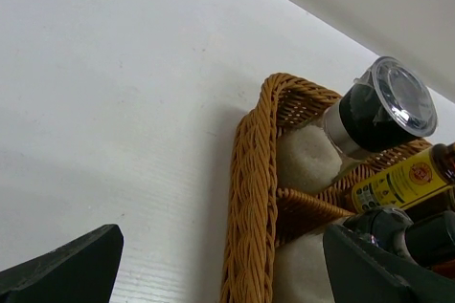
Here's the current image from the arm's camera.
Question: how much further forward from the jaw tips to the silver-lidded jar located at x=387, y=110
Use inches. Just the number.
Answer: 4.2

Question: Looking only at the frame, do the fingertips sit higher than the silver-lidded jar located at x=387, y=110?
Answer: no

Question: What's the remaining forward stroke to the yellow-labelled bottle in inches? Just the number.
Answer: 4.6

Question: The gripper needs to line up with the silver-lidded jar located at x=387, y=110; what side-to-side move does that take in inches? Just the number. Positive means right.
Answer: 4.0

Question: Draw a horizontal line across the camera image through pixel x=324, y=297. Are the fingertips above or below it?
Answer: above

